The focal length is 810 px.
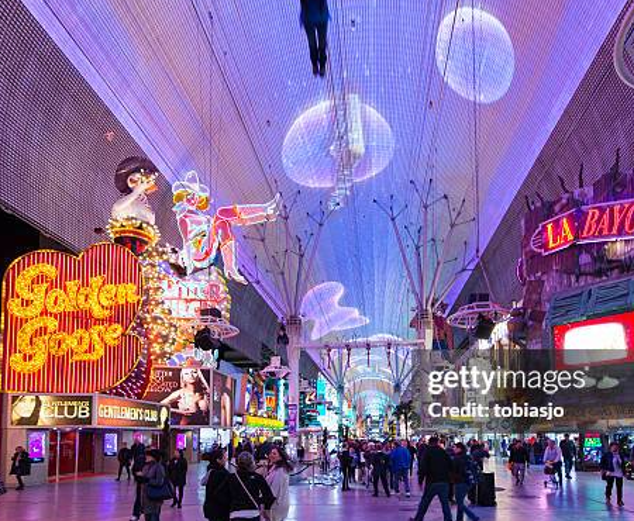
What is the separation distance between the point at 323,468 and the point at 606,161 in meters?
18.2

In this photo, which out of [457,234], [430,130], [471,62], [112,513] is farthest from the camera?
[457,234]

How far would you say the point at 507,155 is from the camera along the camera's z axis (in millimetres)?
42858

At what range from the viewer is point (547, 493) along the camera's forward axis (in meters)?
22.2

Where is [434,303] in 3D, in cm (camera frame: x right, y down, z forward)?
(803, 293, 5502)

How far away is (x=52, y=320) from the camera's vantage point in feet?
68.4

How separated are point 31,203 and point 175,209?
653 cm

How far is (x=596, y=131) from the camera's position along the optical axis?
30.4m

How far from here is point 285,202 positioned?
53216 millimetres

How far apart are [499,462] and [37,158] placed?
3604 cm

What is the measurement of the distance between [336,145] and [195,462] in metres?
21.0

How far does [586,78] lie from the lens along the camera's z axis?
95.5 ft

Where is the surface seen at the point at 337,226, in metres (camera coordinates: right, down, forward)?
(1.69, -2.84, 66.66)

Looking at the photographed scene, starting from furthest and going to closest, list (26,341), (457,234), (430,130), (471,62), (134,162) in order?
(457,234), (430,130), (471,62), (134,162), (26,341)

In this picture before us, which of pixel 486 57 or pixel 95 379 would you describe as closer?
pixel 95 379

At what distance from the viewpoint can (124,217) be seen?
30688mm

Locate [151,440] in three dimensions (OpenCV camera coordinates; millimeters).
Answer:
(-8719, 9469, 42705)

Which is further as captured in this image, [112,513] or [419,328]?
[419,328]

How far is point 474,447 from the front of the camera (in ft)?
75.2

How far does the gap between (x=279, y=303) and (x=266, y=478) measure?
54754 millimetres

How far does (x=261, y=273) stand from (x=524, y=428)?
80.7 ft

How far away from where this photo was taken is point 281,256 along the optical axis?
57765mm

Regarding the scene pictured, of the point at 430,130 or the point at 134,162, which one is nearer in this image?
the point at 134,162
